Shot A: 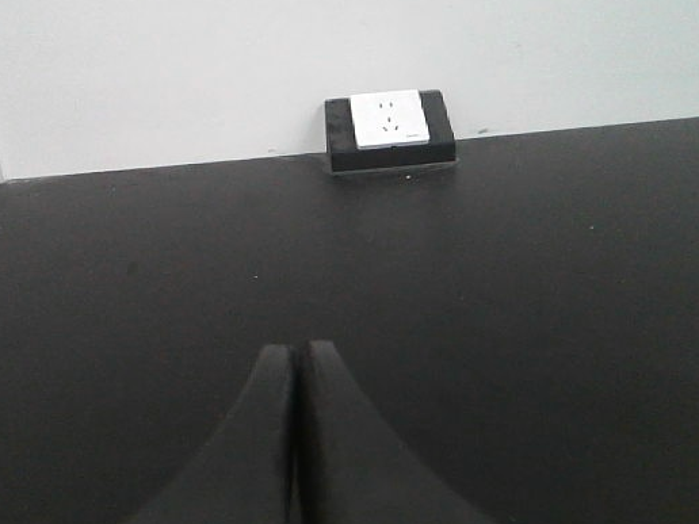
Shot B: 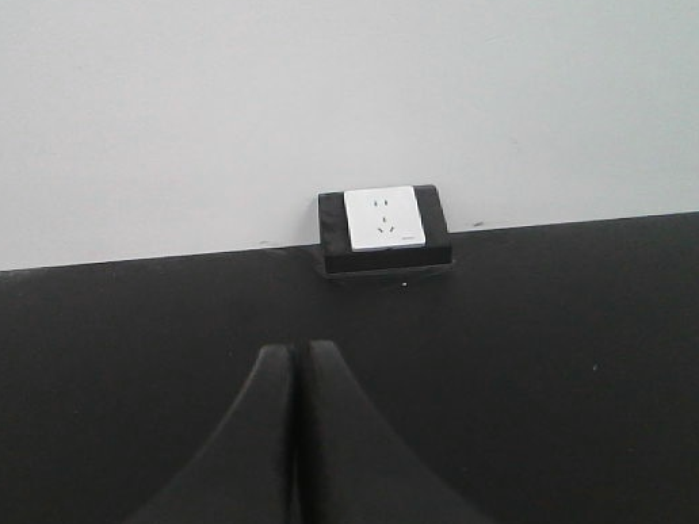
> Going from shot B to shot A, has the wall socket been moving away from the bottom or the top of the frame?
the bottom
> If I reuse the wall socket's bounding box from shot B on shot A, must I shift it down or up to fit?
up
